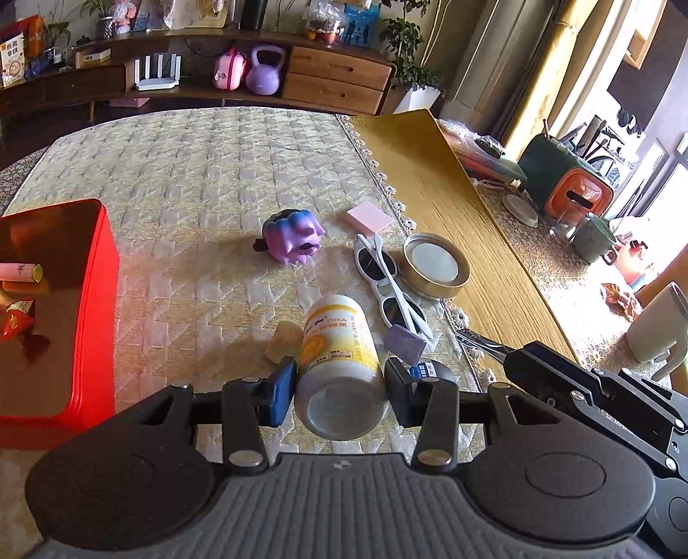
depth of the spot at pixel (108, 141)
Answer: The spot at pixel (108, 141) sits about 35.0 centimeters away.
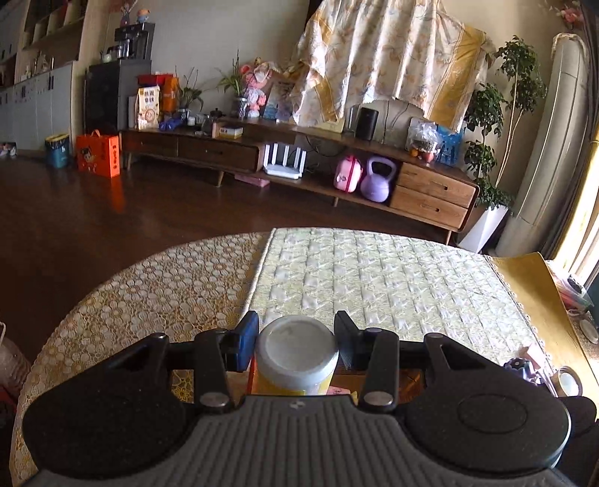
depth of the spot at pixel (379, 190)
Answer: The spot at pixel (379, 190) sits about 157.4 centimeters away.
